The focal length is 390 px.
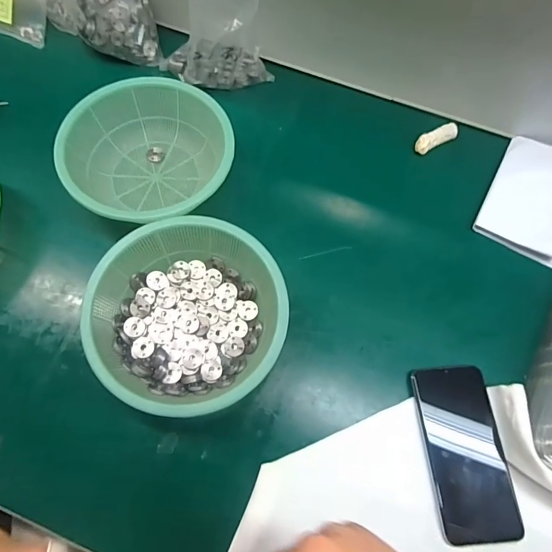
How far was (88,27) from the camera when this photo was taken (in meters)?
0.490

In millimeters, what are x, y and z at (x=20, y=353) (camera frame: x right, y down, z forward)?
(-268, 82, 385)

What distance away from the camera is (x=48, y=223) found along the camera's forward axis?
46.9cm

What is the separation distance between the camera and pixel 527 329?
43.7 cm

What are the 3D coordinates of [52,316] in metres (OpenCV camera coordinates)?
(-0.241, 0.043, 0.399)

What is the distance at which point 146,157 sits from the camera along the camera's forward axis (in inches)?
19.18

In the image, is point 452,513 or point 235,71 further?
point 235,71

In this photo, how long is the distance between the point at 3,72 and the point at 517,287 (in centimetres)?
74.7

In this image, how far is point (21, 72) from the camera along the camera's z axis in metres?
0.550

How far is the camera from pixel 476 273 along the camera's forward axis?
49.0cm

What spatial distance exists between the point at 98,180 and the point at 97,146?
0.041 meters

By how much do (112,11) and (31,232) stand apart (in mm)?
299

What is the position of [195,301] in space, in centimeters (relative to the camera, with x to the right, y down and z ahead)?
(-8.8, 2.8, 41.5)

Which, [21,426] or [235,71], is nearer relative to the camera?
[21,426]

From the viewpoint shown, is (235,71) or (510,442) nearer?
(510,442)

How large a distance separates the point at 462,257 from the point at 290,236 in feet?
0.717

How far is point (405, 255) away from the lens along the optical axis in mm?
495

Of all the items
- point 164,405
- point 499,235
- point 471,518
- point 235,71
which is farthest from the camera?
point 235,71

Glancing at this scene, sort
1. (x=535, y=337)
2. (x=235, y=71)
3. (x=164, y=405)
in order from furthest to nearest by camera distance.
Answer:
1. (x=235, y=71)
2. (x=535, y=337)
3. (x=164, y=405)

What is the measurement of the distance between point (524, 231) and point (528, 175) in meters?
0.085

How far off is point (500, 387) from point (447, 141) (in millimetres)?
309

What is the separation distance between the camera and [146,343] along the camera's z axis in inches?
14.97

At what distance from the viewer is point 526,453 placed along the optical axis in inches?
14.30
